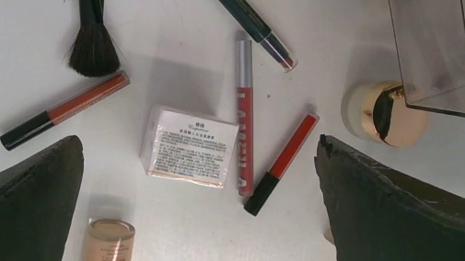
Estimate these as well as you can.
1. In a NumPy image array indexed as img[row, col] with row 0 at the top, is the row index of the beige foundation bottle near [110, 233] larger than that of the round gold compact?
yes
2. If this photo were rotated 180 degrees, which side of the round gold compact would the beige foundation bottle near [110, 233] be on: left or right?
right
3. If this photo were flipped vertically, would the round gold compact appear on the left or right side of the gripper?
right
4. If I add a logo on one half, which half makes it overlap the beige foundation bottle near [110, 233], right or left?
left
